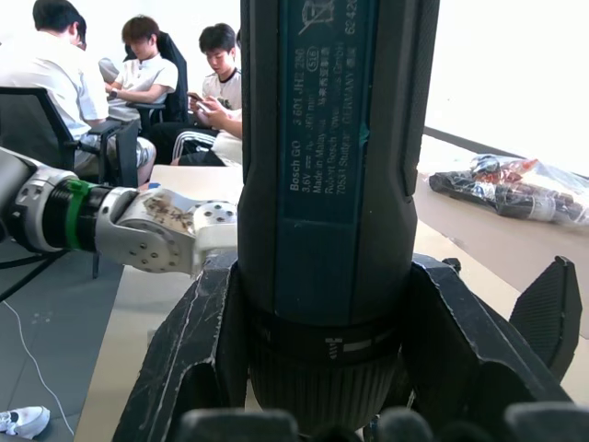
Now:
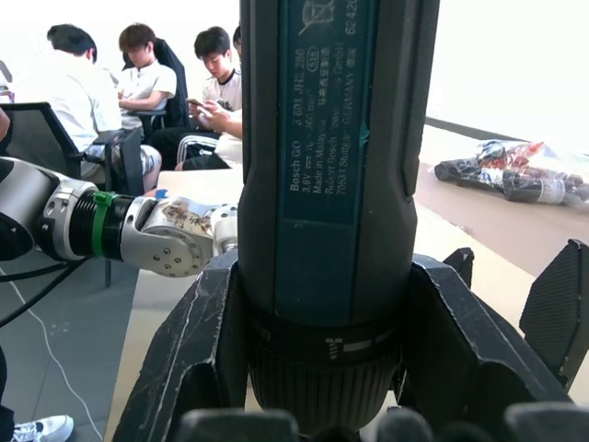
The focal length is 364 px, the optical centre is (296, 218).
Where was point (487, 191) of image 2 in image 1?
[479, 205]
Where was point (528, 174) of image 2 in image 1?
[521, 190]
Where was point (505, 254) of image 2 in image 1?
[493, 268]
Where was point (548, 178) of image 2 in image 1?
[539, 195]
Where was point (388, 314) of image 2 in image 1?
on the gripper
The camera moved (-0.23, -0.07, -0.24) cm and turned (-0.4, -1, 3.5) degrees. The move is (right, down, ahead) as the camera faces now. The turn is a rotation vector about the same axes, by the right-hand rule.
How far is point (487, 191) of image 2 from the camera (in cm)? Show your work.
In image 1: (479, 205)
Lens distortion: small
With the camera's turn undone = (479, 205) rotated by (0.4, 1, -3.5) degrees = (486, 191)
Shift in x = 486 - 487 = -1 px, too small to triangulate
Depth ≈ 62.3 cm
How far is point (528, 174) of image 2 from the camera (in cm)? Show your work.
In image 1: (521, 190)
Lens distortion: small
With the camera's turn undone = (521, 190) rotated by (0.4, 1, -3.5) degrees = (528, 173)
Shift in y = 173 - 174 = -1 px, too small to triangulate
Depth ≈ 59.5 cm
